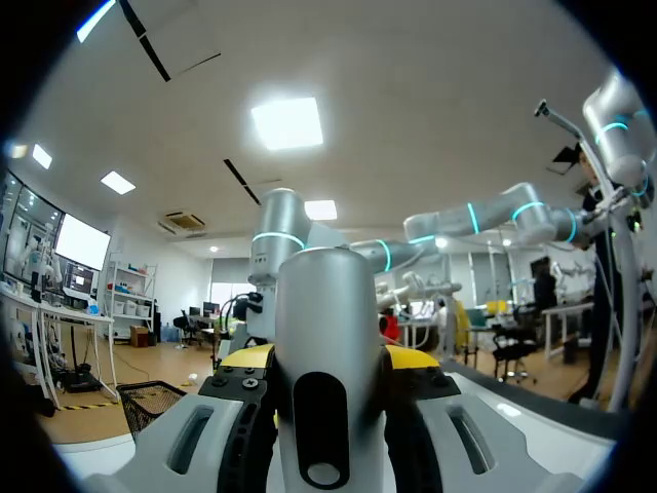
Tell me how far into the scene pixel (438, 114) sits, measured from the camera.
1.60 meters
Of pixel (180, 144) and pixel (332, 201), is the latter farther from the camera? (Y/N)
Y
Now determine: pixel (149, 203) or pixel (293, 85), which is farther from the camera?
pixel (149, 203)
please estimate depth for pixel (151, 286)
3.57 meters
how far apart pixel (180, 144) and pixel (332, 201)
2.31 meters
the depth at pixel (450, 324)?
1.95 meters
